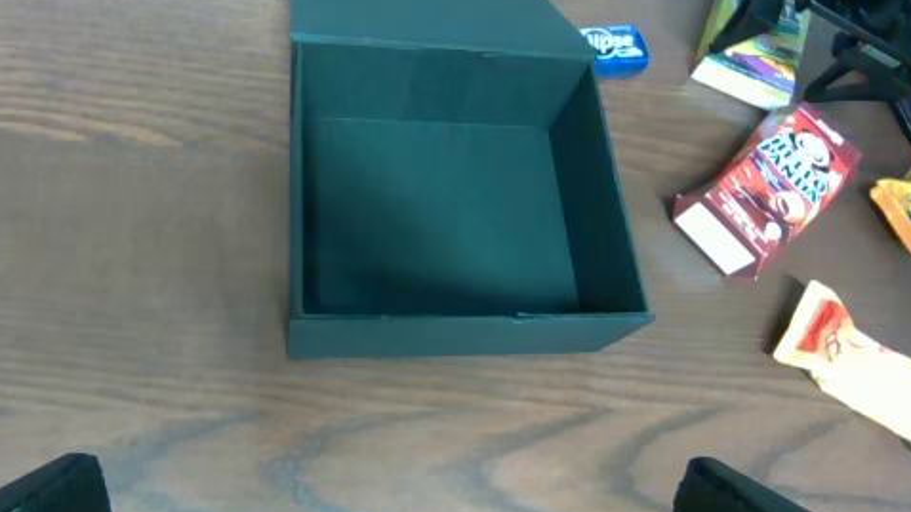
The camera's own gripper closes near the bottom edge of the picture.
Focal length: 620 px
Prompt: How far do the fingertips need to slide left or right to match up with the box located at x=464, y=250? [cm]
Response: 5.4 cm to the right

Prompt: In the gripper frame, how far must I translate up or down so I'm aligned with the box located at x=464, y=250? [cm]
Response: 10.2 cm down

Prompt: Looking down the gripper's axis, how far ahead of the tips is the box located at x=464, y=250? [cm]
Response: about 31.9 cm

